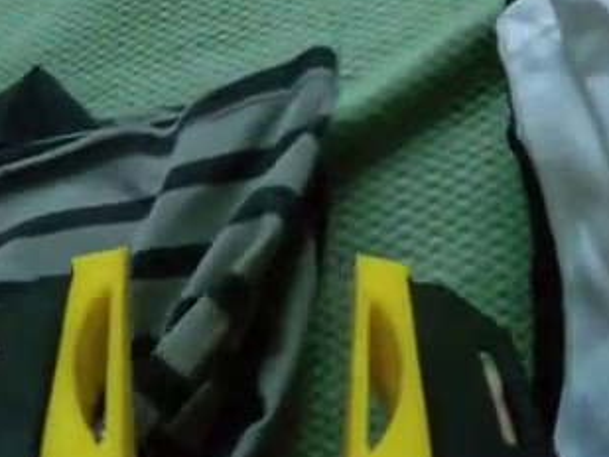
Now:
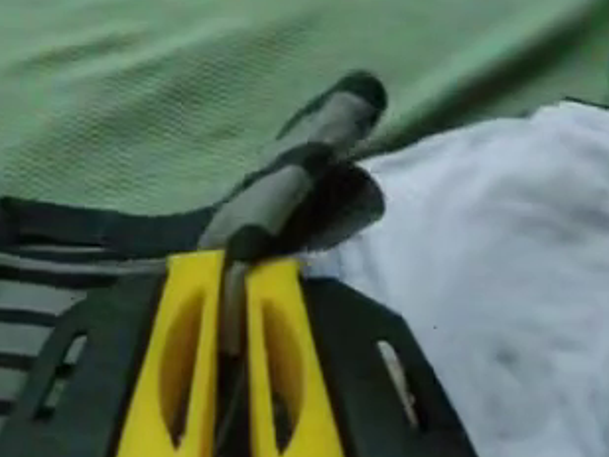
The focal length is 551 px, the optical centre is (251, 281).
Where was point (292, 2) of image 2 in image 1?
out of view
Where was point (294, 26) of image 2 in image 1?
out of view
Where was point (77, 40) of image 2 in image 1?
out of view
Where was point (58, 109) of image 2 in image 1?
out of view
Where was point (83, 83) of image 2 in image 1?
out of view
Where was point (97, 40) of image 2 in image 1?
out of view
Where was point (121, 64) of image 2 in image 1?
out of view
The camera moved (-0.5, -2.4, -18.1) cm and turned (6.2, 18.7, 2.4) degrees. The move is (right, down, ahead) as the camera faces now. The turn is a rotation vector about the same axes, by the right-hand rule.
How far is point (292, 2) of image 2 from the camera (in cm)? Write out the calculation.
Match in image 1: out of view, so can't triangulate
Depth ~ 55.1 cm
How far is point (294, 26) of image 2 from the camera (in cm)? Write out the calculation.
Match in image 1: out of view, so can't triangulate
Depth ~ 53.8 cm
